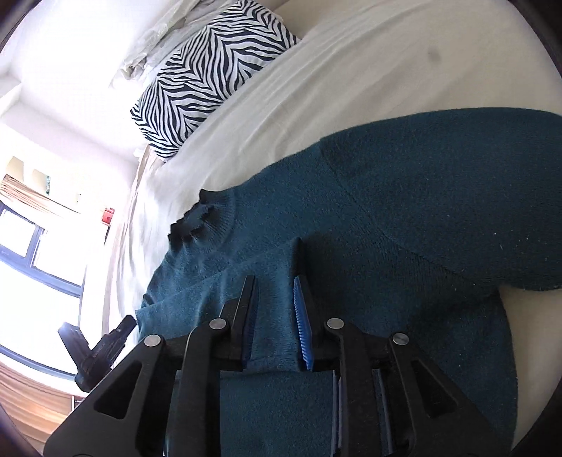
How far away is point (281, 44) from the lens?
1.256 ft

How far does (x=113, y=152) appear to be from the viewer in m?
1.68

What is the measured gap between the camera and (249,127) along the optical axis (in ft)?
0.99

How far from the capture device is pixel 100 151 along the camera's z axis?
153.7 centimetres

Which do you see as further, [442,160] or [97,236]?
[97,236]

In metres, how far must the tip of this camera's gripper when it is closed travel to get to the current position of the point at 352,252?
0.05

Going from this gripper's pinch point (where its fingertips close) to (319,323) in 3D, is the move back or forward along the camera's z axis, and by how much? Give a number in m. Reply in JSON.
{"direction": "back", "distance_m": 0.049}

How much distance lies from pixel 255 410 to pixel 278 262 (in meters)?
0.12

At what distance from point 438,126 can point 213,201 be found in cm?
24.9

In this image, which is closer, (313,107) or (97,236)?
(313,107)

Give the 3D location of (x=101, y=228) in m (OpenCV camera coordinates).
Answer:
(-1.979, 0.044, 1.886)

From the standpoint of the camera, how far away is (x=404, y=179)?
119mm

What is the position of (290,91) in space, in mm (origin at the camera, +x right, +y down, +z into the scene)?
(22, -187, 265)

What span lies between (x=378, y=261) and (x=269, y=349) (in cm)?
9.7

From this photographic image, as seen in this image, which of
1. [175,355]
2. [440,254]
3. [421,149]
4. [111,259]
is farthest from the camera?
[111,259]

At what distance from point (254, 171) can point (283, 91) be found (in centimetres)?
14.6

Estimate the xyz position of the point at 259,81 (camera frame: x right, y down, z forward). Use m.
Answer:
(-0.031, -0.295, 0.376)

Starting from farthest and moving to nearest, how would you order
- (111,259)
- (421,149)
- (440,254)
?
(111,259), (421,149), (440,254)

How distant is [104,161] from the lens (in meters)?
1.56

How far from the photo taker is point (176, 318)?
0.23m

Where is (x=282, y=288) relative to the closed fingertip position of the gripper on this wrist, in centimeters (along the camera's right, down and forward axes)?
(0.5, 0.9, 2.0)

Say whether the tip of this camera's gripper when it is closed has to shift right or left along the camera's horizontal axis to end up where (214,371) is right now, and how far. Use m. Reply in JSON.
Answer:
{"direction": "left", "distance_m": 0.020}

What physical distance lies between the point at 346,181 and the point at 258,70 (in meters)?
0.45

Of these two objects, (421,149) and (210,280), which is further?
(210,280)

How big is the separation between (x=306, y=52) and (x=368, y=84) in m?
0.21

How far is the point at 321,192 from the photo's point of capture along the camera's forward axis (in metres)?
0.17

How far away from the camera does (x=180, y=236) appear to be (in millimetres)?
282
